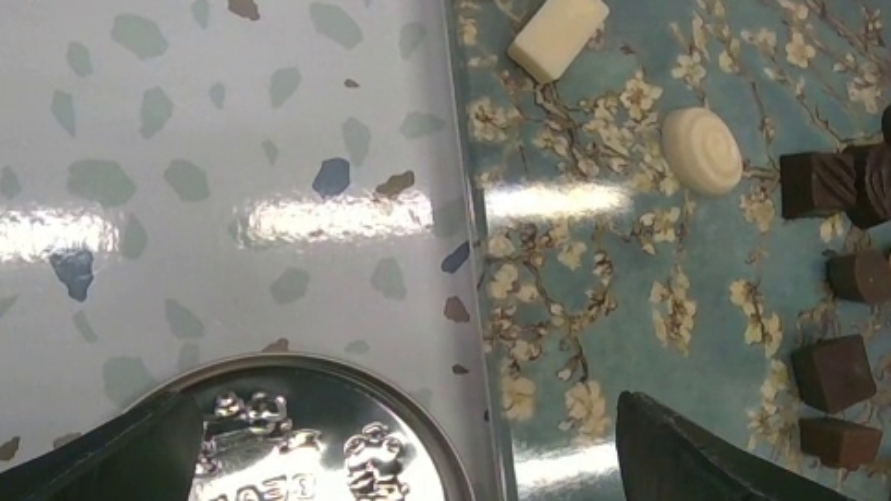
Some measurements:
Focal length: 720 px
**Determine the distance from the cream block near <570, 17> to the brown chocolate near <832, 372>. Answer in mm. No need to be exact.**
Approximately 173 millimeters

**distance from camera to the brown chocolate near <832, 372> (mm)? No need to be exact.**
Approximately 286 millimeters

**Does a 15 millimeters opening suffice to grasp the brown chocolate near <832, 372> across its width? True or false?**
False

